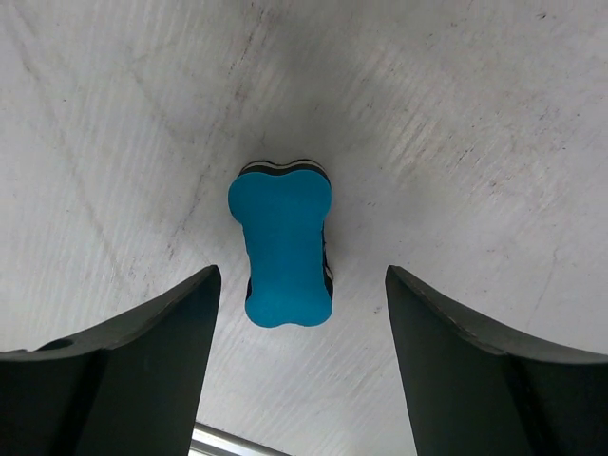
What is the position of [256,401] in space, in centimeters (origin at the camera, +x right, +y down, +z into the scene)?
(-2.8, 9.8, 21.4)

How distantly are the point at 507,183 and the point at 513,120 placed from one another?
2.7 centimetres

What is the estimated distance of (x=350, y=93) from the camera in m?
0.145

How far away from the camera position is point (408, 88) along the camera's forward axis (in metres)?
0.144

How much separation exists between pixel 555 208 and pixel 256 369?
0.551 ft

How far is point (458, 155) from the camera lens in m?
0.155

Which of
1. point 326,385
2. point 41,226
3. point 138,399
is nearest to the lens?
point 138,399

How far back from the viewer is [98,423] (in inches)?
2.60

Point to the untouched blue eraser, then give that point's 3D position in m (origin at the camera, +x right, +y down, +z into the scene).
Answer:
[281, 246], at (-0.009, 0.005, 0.151)

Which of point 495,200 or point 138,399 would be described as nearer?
point 138,399

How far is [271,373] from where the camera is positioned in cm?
20.5

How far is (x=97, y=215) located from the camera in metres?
0.167

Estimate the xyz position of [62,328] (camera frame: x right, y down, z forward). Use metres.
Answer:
(-0.128, 0.050, 0.194)

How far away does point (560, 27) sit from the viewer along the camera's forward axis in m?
0.137

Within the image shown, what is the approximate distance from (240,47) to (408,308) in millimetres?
112

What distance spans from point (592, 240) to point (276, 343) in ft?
0.527

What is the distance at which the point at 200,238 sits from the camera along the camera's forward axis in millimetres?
171

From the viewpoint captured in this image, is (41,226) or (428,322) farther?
(41,226)
